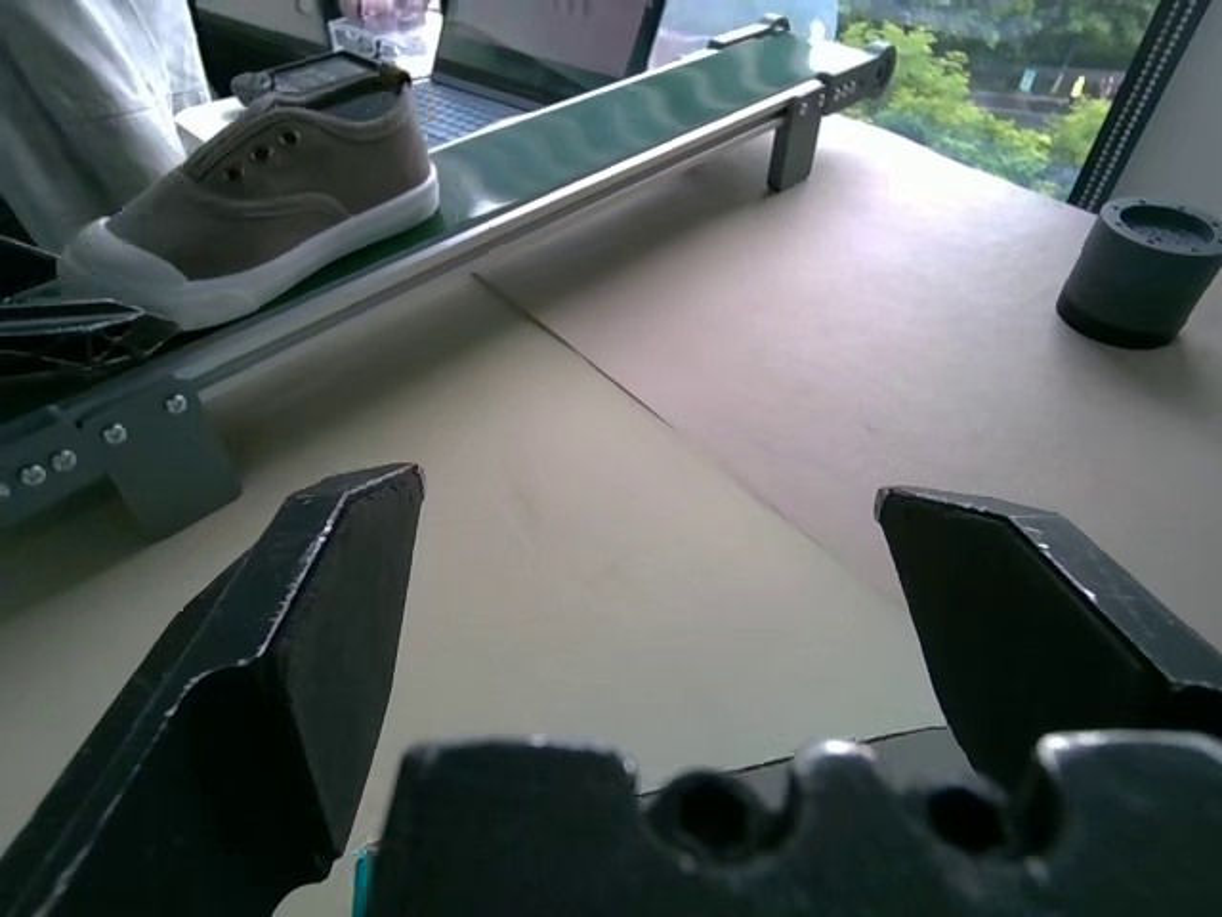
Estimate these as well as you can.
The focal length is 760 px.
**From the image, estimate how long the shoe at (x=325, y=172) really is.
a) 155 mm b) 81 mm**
a

